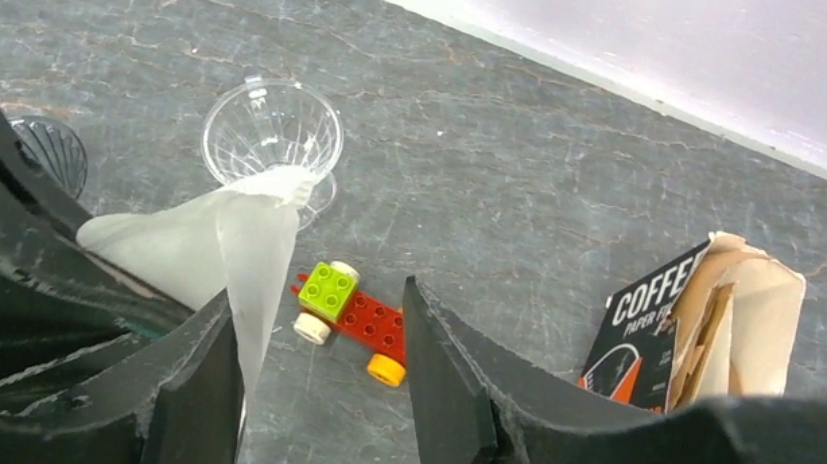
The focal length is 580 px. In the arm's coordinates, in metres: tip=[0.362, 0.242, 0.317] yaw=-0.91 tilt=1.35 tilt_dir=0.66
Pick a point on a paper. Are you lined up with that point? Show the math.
Paper: pixel (198, 248)
Going straight down, the gripper lands at: (327, 438)
Gap right in the picture ≈ -0.032 m
Gap up in the picture ≈ 0.009 m
Picture right, in the arm's axes = (cos(yaw), sin(yaw)) = (cos(-0.91), sin(-0.91)) = (0.614, -0.790)
Picture up, in the arm's axes = (-sin(yaw), cos(yaw)) = (0.790, 0.614)
Move = gap right · picture right + gap up · picture up = -0.032 · (0.614, -0.790) + 0.009 · (0.790, 0.614) = (-0.013, 0.031) m
Target = tip + move = (0.362, 0.242) + (-0.013, 0.031) = (0.349, 0.273) m
Length of the move = √((-0.013)² + 0.031²) = 0.034 m
Lined up (within 0.02 m)? 0.034 ≥ 0.02, so no
